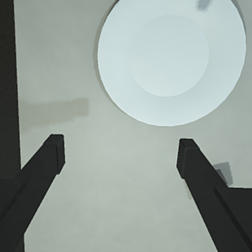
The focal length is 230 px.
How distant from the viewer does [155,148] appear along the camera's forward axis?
1.132 ft

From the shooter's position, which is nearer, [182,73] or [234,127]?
[182,73]

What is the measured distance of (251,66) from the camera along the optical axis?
29.1cm

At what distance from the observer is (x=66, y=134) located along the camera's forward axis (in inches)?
13.83

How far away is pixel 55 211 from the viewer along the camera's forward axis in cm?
41.0

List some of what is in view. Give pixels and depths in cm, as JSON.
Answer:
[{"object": "plate", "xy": [171, 57], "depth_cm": 29.2}]

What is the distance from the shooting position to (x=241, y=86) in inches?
11.84

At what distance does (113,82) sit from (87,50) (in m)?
0.056

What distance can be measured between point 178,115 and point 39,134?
0.212 metres

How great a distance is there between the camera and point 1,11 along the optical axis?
104.0 centimetres

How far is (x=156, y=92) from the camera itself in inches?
12.21

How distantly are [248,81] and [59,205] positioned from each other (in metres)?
0.354

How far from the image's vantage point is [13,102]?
119.8 cm

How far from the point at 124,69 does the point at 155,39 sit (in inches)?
2.08

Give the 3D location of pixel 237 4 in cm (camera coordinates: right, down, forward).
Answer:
(12.8, -14.0, 26.8)

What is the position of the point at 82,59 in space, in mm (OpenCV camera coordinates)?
(-58, -89, 308)
